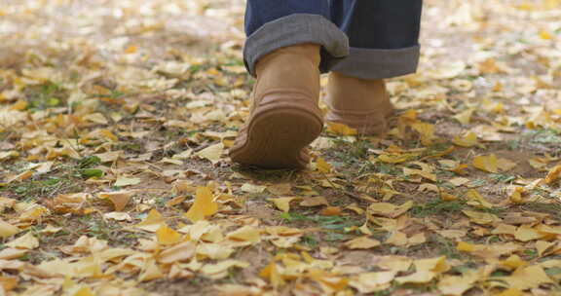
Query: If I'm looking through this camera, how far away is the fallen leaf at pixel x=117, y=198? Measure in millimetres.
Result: Close to 1345 mm.
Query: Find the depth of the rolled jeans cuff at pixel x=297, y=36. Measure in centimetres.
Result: Close to 132.4 cm.
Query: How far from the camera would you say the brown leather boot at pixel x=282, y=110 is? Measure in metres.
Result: About 1.288 m from the camera.
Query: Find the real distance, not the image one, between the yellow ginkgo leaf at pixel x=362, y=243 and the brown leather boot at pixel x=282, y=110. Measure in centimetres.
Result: It's about 20.5 cm.
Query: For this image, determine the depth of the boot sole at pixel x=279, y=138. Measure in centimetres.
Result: Around 133.3 cm.
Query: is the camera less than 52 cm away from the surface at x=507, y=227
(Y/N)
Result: N
